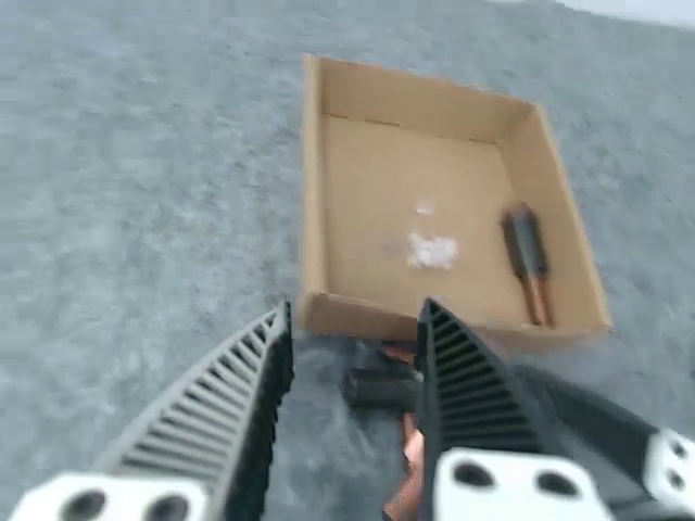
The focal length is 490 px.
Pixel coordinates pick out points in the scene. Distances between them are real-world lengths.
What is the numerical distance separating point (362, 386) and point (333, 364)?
0.018m

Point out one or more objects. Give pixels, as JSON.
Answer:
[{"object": "box", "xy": [313, 195]}]

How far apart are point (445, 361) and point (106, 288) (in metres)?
0.177

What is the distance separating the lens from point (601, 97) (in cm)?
41.7

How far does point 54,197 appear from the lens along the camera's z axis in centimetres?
24.2

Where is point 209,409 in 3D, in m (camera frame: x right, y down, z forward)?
(-0.026, 0.027, 0.091)

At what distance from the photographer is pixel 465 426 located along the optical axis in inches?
3.35

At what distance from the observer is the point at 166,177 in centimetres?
25.8

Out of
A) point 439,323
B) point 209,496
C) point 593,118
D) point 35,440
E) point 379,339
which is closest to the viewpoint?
point 209,496

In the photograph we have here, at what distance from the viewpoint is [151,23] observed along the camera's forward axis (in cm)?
30.8

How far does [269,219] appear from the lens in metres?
0.258

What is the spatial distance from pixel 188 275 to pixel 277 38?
0.598ft

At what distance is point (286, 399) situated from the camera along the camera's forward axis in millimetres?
213

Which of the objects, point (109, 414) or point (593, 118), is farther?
point (593, 118)

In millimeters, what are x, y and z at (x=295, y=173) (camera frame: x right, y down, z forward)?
(-29, -51, 274)

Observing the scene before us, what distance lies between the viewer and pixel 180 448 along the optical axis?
0.083 metres

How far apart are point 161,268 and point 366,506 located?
0.461ft

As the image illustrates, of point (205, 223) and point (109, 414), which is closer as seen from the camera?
point (109, 414)
